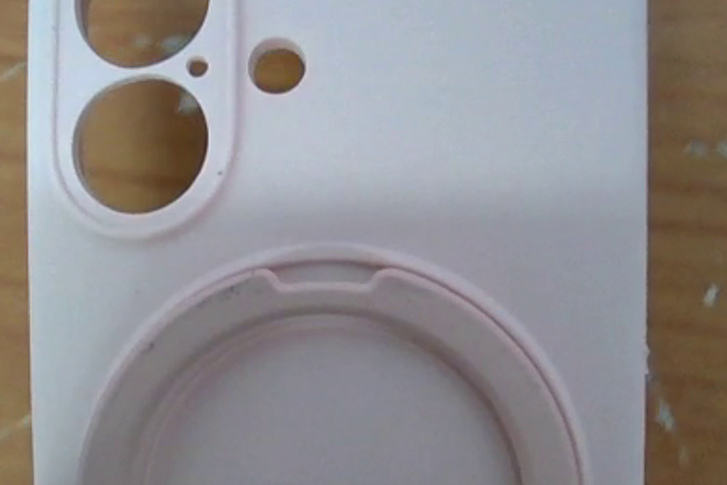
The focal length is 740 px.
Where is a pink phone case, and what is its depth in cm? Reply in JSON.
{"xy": [348, 187], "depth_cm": 8.5}
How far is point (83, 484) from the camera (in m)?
0.085
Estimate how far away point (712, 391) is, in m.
0.101
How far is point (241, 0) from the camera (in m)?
0.087
